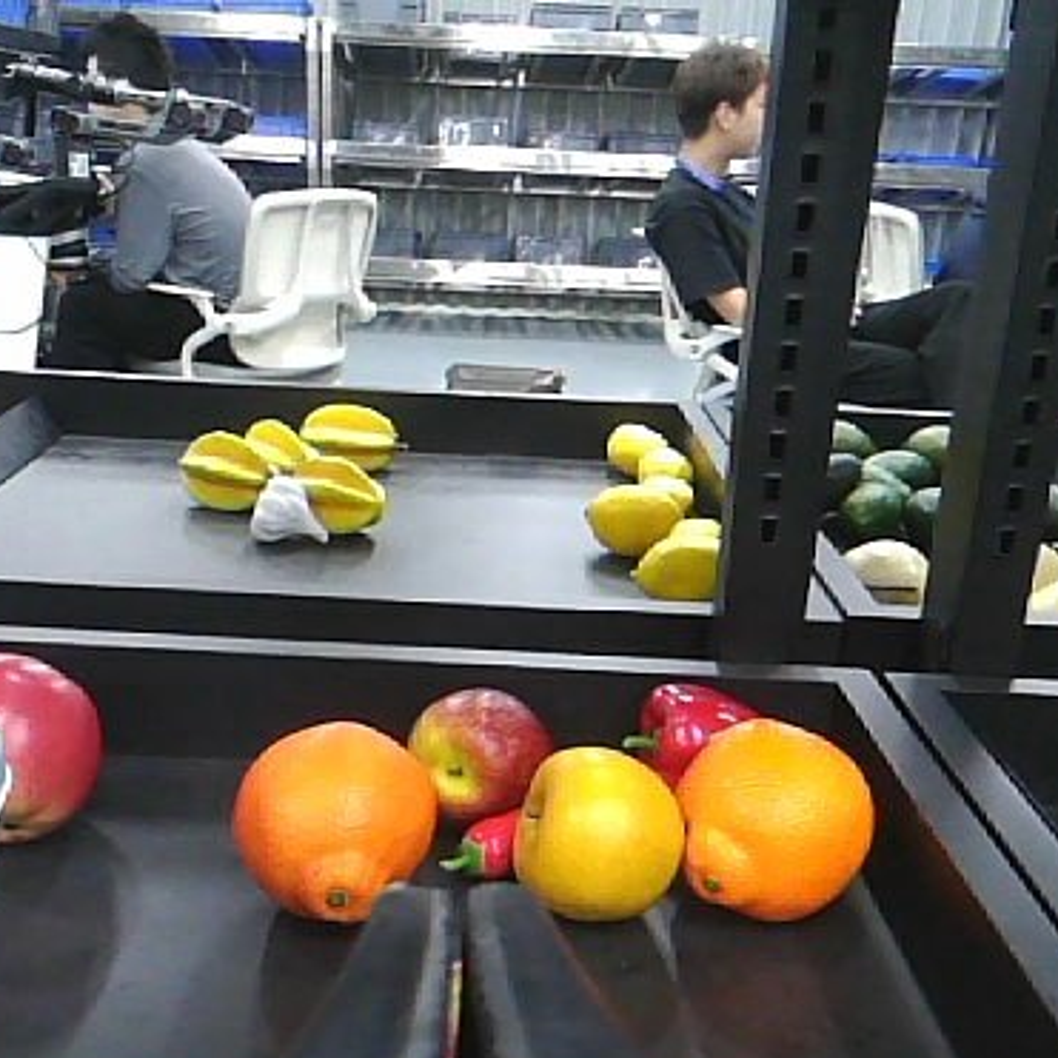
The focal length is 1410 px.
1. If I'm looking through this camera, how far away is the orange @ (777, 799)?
67.1 centimetres.
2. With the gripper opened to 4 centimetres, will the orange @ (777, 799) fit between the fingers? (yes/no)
No.
